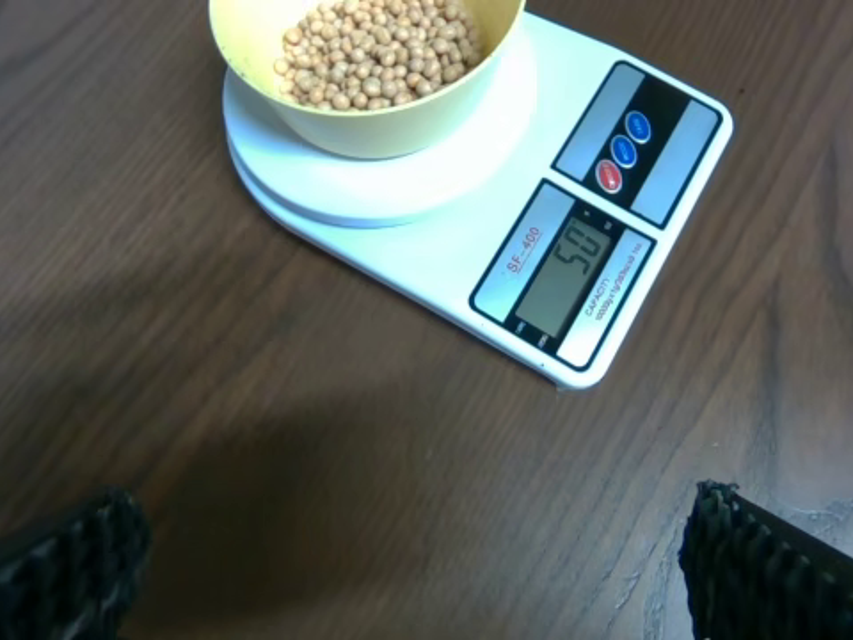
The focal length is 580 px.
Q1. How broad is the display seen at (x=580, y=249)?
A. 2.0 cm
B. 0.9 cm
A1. A

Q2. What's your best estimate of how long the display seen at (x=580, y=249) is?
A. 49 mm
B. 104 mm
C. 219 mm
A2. A

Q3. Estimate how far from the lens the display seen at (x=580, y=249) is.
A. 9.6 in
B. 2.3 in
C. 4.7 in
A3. A

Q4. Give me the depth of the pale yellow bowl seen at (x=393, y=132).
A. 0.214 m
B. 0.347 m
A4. A

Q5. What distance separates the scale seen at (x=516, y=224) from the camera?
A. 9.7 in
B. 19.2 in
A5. A

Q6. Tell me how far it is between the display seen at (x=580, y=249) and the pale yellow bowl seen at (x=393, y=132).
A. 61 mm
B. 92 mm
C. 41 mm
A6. B

